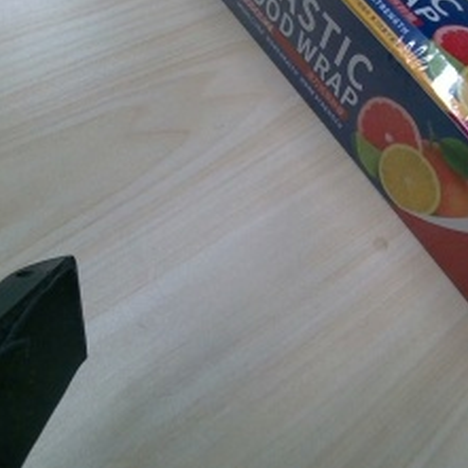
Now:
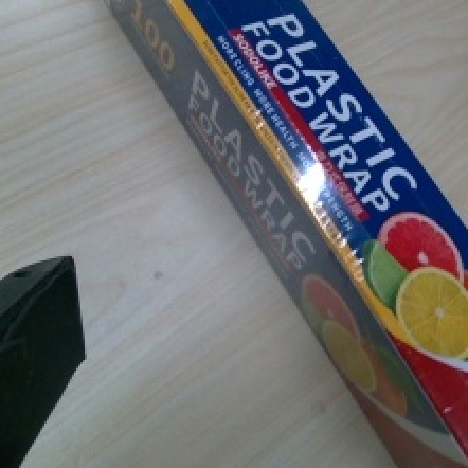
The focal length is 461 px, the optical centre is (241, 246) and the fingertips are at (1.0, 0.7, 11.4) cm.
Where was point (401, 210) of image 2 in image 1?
[451, 23]
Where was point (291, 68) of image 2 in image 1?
out of view
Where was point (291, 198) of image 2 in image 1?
[348, 17]
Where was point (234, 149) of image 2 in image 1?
[288, 2]
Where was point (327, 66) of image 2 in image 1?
out of view
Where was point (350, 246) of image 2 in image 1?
[408, 45]
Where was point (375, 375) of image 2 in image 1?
[439, 180]
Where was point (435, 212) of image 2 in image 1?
out of view
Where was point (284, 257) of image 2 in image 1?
[339, 101]
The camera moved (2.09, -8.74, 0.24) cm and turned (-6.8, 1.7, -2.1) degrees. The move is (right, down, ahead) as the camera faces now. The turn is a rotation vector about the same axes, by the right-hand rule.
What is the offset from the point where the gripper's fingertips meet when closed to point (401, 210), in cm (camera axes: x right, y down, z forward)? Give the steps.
In image 1: (451, 23)
Lens distortion: small
Without the rotation = (451, 23) rotated by (6.8, -1.7, 2.1) degrees = (457, -37)
Parallax in y = -37 − 210 = -247 px
Pixels from centre = -37 − 246 = -283 px
Depth = (focal length × move down − pixels from centre × move ahead) ÷ parallax = (461 × (-8.74) − (-283) × 0.24) ÷ (-247) = (-4029.14 − (-67.92)) ÷ (-247) = -3961.22 ÷ (-247) = 16.0 cm
Right of the camera = (x − centre x) × depth ÷ focal length = (401 − 241) × 16.0 ÷ 461 = 5.6 cm
Down from the camera = (y − centre y) × depth ÷ focal length = (210 − 246) × 16.0 ÷ 461 = -1.2 cm
From the fingertips = (right, down, depth) − fingertips = (5.6, -1.2, 16.0) − (1.0, 0.7, 11.4) = (4.6, -1.9, 4.6) cm
Would closing now pinch that exact spot? no
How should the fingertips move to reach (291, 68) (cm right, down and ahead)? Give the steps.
In image 1: out of view, so can't triangulate
Estimated depth ≈ 16.9 cm
Right of the camera = (x − centre x) × depth ÷ focal length = (291 − 241) × 16.9 ÷ 461 = 1.8 cm
Down from the camera = (y − centre y) × depth ÷ focal length = (68 − 246) × 16.9 ÷ 461 = -6.5 cm
From the fingertips = (right, down, depth) − fingertips = (1.8, -6.5, 16.9) − (1.0, 0.7, 11.4) = (0.8, -7.2, 5.5) cm
Would closing now pinch that exact spot? no
